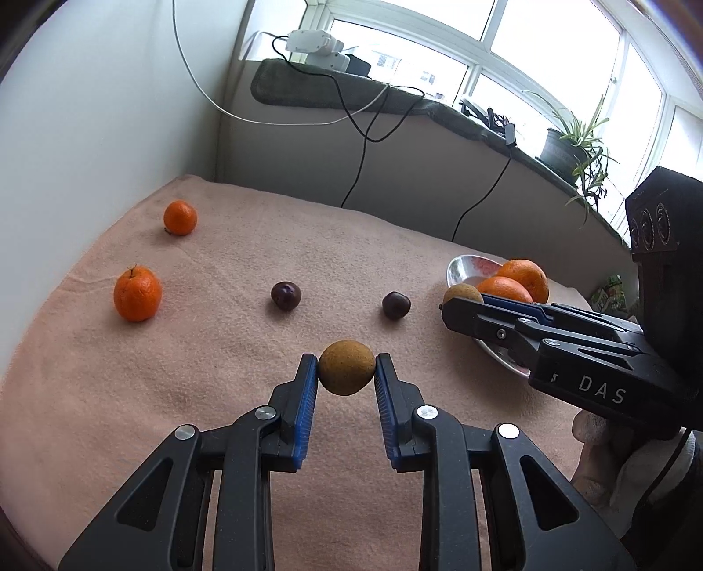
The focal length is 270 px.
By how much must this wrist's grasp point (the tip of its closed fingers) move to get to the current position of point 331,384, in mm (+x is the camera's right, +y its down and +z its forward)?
(-6, 4, -19)

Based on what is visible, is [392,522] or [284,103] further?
[284,103]

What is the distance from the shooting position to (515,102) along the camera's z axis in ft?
2.856

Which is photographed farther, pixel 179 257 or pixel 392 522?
pixel 179 257

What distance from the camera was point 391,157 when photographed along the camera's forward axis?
1.409 ft

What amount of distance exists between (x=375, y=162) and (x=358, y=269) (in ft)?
0.873

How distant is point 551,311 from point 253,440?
17.5 cm

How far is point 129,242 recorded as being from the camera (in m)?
0.203

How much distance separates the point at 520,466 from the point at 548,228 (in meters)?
0.676

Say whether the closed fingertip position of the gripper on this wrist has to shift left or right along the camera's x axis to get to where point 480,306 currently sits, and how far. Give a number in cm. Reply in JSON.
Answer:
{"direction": "right", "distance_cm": 7.1}

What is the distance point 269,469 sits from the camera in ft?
0.216

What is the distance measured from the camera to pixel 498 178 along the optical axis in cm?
44.3

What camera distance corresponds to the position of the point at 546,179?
0.434 meters

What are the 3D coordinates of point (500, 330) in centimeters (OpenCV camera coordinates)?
(7.5, 1.8, 11.5)

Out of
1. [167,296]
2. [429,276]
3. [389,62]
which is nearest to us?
[167,296]

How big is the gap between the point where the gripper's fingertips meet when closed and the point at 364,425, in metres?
0.057

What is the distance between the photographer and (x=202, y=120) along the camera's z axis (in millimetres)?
323

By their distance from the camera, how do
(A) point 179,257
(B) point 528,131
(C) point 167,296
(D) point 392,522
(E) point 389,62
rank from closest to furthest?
(D) point 392,522, (C) point 167,296, (A) point 179,257, (E) point 389,62, (B) point 528,131

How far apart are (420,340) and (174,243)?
9.88 inches

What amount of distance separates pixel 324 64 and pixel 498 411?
55.5cm

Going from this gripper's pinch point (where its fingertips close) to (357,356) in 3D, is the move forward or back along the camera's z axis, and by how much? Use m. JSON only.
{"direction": "back", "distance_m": 0.019}

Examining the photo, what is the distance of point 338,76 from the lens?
34.0cm

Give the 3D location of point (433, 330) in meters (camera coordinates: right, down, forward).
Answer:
(0.081, 0.035, 0.241)

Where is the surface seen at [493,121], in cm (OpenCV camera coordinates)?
(34.2, -39.7, 46.7)

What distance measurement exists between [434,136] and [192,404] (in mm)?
499

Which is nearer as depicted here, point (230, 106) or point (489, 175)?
point (230, 106)

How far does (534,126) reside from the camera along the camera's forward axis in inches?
36.49
